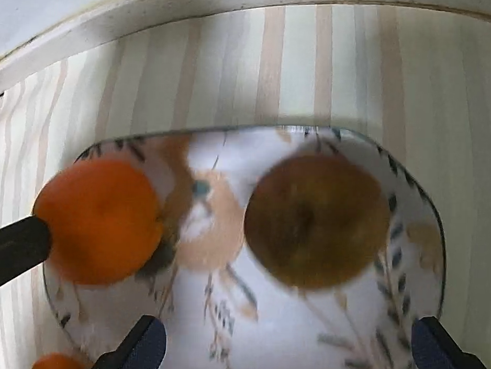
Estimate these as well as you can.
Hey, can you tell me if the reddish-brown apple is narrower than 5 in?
Yes.
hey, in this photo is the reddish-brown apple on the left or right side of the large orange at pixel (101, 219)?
Right.
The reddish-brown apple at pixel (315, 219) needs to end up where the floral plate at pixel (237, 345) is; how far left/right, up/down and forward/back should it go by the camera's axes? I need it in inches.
2 in left; 3 in down; 2 in forward.
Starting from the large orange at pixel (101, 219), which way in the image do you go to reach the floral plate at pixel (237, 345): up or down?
Down.
